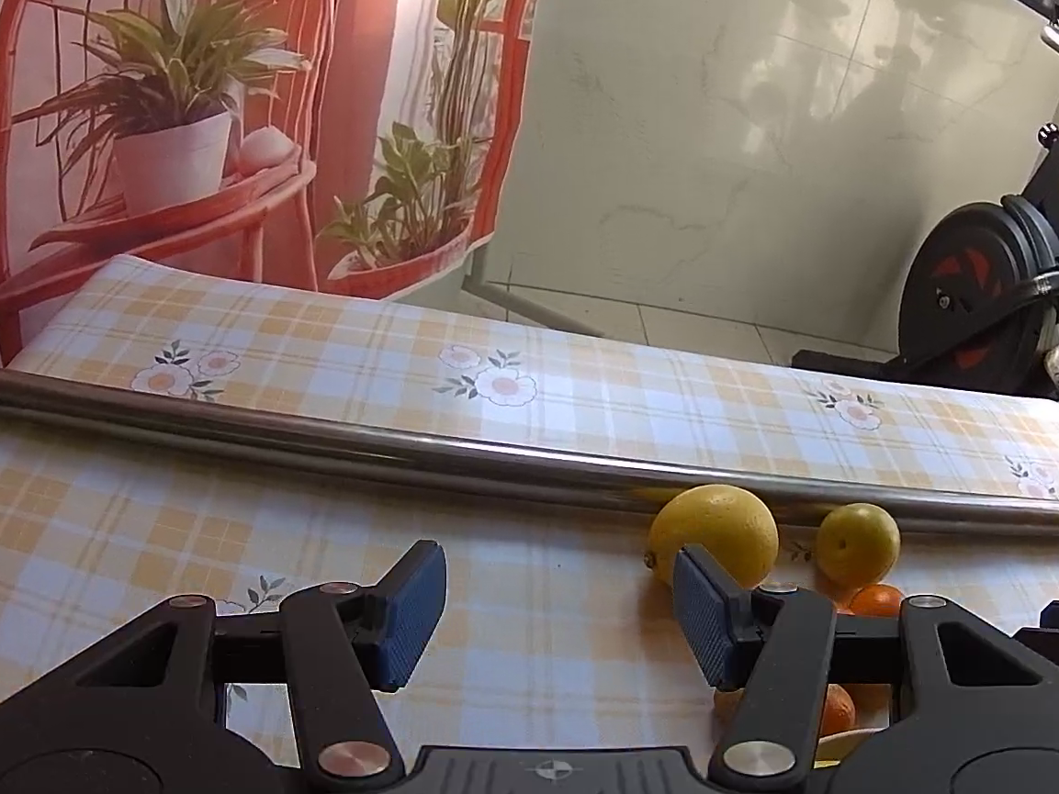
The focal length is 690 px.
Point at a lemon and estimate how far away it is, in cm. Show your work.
Position in the image: (724, 518)
Endpoints: (649, 532), (778, 537)
Span in the image = √((778 − 649)² + (537 − 532)²) = 129 px
Actual span ≈ 6.0 cm
Distance = focal length × actual span / span in the image = 690 × 6.0 / 129 = 32.1 cm
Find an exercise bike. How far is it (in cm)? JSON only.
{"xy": [994, 302], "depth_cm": 109.5}
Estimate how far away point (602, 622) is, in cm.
30.0
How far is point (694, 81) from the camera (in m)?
1.244
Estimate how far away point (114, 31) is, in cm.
42.7
